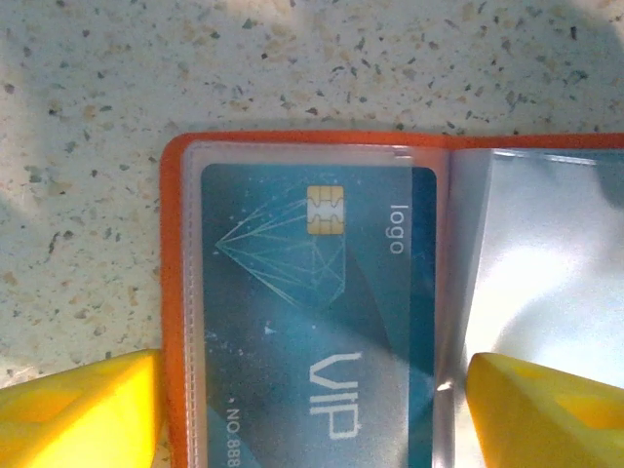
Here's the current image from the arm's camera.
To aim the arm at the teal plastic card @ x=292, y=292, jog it 0.6 centimeters left and 2.0 centimeters up.
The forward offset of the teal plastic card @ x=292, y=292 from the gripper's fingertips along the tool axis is 0.5 centimeters.
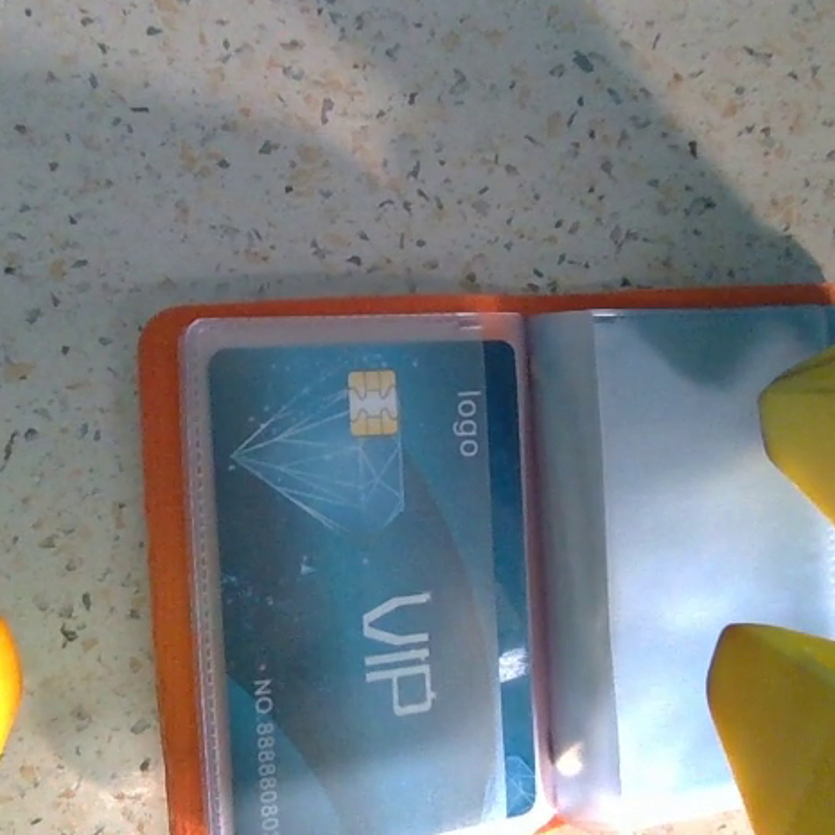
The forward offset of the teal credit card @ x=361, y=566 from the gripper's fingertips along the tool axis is 2.5 centimeters.
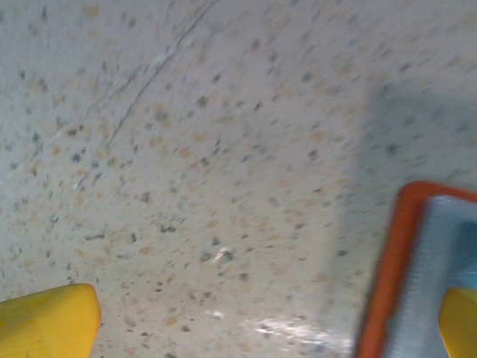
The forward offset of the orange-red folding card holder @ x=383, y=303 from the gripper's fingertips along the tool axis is 2.3 centimeters.
